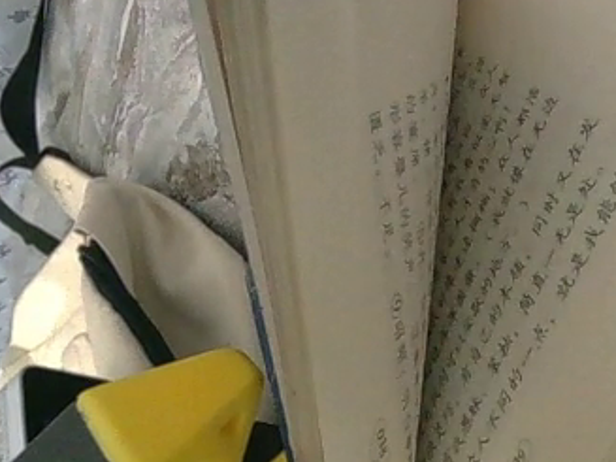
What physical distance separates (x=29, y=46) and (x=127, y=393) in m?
0.404

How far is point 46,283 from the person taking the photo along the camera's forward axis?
19.54 inches

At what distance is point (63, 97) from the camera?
1.622 ft

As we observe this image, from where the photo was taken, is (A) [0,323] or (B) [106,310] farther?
(A) [0,323]

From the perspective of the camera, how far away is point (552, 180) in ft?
0.466

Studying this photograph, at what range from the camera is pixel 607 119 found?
13.3 cm

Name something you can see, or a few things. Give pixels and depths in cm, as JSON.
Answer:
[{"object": "open pages", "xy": [579, 229], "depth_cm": 13.9}]

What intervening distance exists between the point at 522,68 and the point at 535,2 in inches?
0.49

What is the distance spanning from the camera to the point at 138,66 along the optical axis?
14.87 inches

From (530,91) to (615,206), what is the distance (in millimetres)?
28

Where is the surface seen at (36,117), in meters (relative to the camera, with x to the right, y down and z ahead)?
(-0.195, -0.081, 0.528)

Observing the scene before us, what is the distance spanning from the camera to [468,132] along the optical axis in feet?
0.510

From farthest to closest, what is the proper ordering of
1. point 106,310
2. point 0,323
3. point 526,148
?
point 0,323 > point 106,310 > point 526,148

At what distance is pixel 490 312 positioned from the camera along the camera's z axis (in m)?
0.155

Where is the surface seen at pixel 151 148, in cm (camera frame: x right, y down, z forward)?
(-8.2, -4.3, 38.4)

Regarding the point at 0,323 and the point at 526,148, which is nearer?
the point at 526,148

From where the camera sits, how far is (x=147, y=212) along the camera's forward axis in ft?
1.080

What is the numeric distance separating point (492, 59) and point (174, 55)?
0.219 meters
